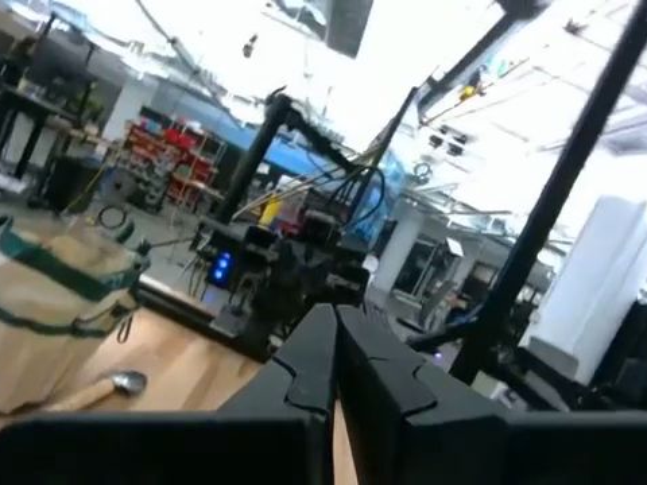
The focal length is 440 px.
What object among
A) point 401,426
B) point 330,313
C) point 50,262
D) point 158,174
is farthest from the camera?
point 158,174

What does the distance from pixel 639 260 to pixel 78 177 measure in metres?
4.30

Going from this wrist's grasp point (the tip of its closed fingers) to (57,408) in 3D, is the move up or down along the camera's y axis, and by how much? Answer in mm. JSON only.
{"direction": "down", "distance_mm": 143}

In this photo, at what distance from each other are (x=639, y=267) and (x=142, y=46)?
485.7cm

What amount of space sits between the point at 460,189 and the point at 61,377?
4548 millimetres

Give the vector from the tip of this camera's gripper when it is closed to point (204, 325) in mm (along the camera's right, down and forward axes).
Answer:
(-212, 125, 639)

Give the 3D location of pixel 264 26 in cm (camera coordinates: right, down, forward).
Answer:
(-60.8, -221.5, 444.0)

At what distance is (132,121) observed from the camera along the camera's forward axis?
4453mm

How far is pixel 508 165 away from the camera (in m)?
4.51

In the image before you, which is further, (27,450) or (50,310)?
(50,310)

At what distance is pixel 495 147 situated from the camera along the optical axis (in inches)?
177.08

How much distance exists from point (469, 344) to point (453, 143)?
4094 mm

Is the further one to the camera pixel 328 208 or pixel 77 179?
pixel 77 179

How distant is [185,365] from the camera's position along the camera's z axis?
61.0 cm

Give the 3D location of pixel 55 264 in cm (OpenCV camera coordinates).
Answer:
(-23.4, 1.9, 36.5)

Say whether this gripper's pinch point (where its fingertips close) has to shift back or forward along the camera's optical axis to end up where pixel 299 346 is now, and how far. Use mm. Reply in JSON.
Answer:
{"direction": "back", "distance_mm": 31}

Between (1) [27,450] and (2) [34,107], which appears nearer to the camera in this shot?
(1) [27,450]

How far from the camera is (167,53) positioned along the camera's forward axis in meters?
4.49

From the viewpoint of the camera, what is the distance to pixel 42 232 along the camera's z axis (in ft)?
1.27

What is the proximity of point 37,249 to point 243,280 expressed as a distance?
1.423 ft

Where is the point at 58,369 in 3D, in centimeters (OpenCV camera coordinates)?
(-25.1, 12.1, 39.4)

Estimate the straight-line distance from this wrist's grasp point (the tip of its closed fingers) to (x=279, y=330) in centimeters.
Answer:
68.7

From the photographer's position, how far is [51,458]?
0.03m

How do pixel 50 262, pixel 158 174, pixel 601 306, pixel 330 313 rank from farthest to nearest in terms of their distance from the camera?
pixel 158 174, pixel 601 306, pixel 50 262, pixel 330 313

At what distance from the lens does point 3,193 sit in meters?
3.20

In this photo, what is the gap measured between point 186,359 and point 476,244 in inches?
165.20

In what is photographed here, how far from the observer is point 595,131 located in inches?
26.82
